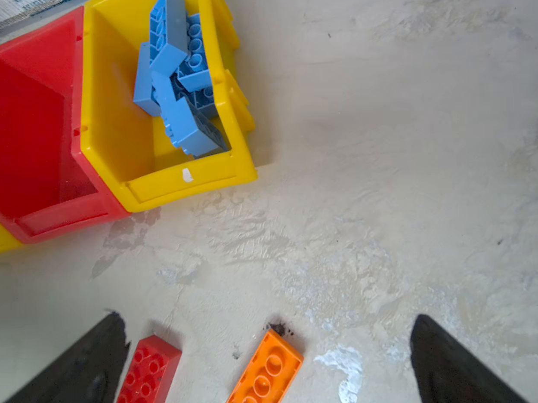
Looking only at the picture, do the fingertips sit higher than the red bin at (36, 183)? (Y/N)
N
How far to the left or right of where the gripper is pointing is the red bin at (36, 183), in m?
left by 0.241 m
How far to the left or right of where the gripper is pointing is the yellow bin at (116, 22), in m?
left by 0.148 m
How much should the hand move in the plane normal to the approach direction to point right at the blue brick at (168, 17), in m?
left by 0.086 m and up by 0.089 m
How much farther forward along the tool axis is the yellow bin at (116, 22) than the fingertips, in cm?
24.6 cm
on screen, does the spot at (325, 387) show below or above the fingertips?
below
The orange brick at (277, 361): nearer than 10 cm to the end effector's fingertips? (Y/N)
N
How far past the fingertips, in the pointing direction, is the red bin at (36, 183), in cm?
19.9 cm
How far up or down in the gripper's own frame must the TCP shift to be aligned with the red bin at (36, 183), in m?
down by 0.055 m
